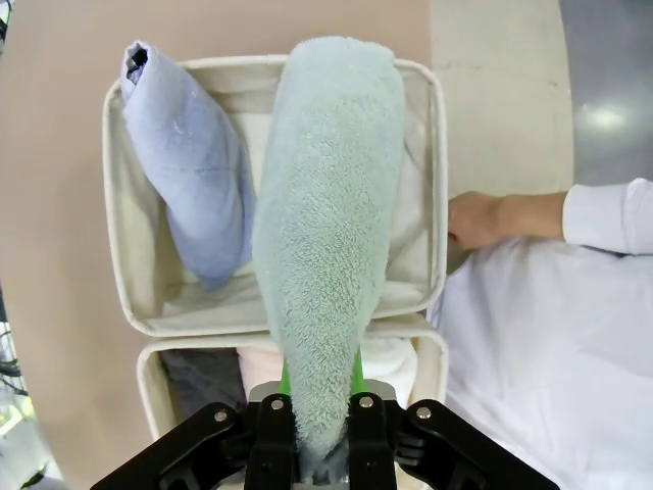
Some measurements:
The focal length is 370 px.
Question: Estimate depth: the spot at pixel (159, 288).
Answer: 0.337 m.

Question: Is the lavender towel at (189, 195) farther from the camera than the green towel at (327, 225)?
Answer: Yes.

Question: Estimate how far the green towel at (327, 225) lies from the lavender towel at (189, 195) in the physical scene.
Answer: 0.198 m.

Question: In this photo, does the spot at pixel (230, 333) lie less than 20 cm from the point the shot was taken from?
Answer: No.

